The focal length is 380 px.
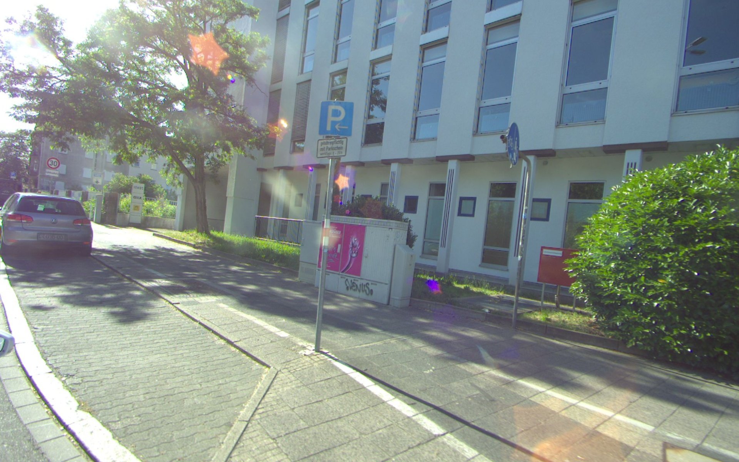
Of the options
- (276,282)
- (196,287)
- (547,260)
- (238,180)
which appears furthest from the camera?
(238,180)

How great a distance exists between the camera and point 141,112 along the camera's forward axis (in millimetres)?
14883

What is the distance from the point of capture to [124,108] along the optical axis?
45.9 feet

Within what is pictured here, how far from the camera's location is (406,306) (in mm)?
7511

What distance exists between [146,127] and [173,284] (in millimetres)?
10956

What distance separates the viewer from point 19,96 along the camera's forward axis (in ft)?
41.2

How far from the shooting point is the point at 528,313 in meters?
7.10

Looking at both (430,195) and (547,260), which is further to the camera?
(430,195)

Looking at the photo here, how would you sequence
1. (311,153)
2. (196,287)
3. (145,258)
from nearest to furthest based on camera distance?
(196,287), (145,258), (311,153)

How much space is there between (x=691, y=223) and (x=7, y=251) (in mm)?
13353

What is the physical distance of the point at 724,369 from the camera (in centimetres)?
498

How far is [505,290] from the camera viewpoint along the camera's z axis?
9999 mm

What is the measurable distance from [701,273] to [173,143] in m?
17.5

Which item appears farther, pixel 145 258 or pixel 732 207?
pixel 145 258

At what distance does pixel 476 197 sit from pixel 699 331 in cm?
795

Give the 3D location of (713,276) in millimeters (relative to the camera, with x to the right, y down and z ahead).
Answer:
(4528, 442, 5017)

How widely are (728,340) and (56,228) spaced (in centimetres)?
1295

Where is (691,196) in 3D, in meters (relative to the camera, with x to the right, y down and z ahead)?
(4.61, -0.61, 5.47)

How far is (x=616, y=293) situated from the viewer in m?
5.92

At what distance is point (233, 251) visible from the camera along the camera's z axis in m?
12.8

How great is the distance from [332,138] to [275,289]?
439 centimetres

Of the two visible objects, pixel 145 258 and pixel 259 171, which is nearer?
pixel 145 258

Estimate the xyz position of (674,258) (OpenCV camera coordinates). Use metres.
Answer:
(4.23, 0.23, 5.29)
